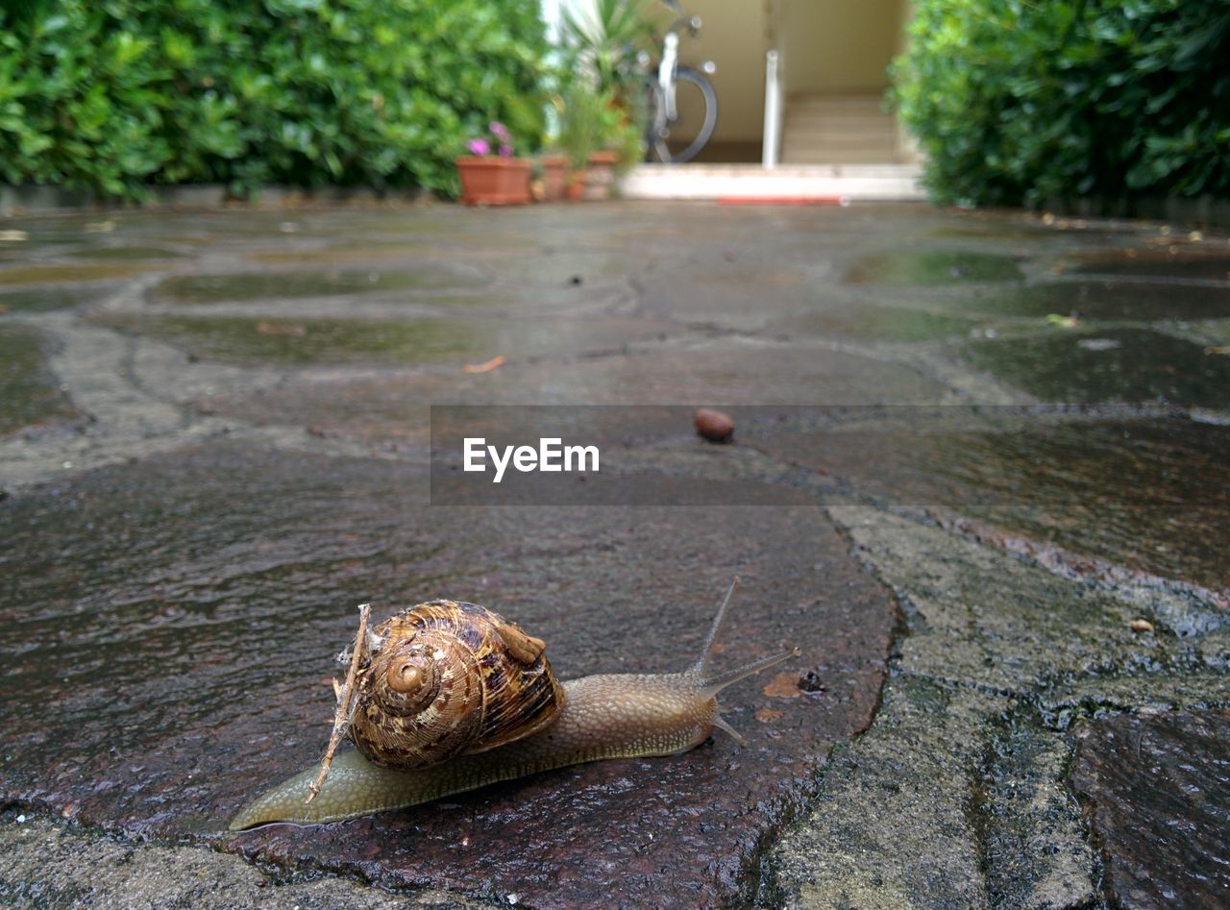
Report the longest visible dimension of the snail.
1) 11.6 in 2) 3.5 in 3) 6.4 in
2
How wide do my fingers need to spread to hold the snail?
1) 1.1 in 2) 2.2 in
1
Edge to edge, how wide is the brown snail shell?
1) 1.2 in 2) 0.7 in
1
